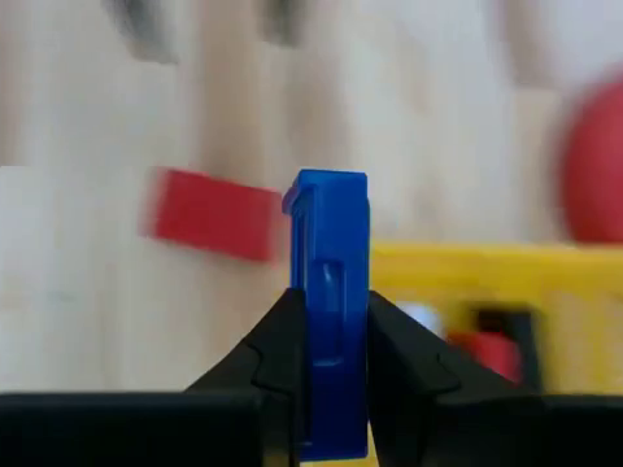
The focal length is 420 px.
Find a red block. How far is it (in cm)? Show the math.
Pixel: (216, 214)
Edges: (156, 200), (273, 228)
Size in pixels = sqrt((273 - 156)**2 + (228 - 200)**2) = 120 px
Physical size ~ 5.7 cm
Depth = focal length * physical size / size in pixels = 420 * 5.7 / 120 = 19.9 cm
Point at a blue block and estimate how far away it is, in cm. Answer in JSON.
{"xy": [325, 200], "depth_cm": 9.4}
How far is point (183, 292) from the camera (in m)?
0.209
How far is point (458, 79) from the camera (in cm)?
23.8
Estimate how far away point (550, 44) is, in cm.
24.7
